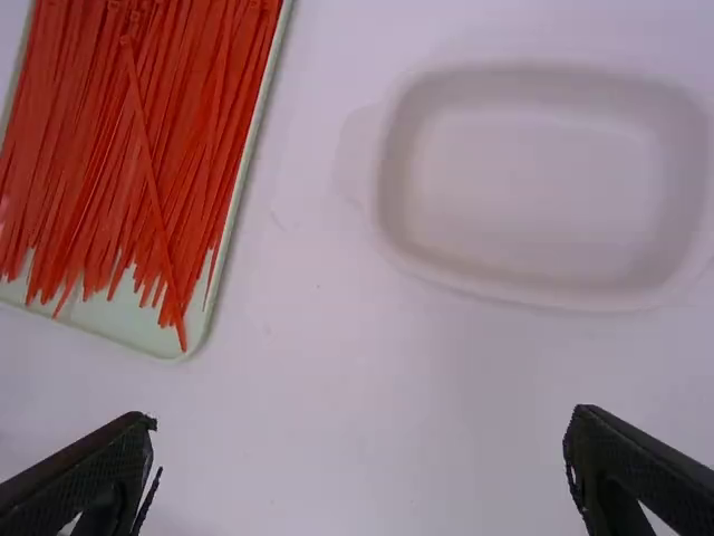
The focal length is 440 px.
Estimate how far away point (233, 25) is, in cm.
34.5
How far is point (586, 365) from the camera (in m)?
0.272
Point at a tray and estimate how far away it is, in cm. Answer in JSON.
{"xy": [167, 333], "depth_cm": 35.1}
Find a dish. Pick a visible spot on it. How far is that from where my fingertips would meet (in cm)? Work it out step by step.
Where the fingertips would meet: at (361, 433), depth ≈ 9.5 cm
Dish: at (547, 185), depth ≈ 28.4 cm
Forward = object depth - fingertip depth = 28.4 - 9.5 = 18.9 cm
Right of the fingertips ≈ 12.2 cm
Down from the fingertips ≈ -9.2 cm
Distance = √(forward² + right² + down²) = √(18.9² + 12.2² + (-9.2)²) = 24.3 cm
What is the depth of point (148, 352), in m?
0.354
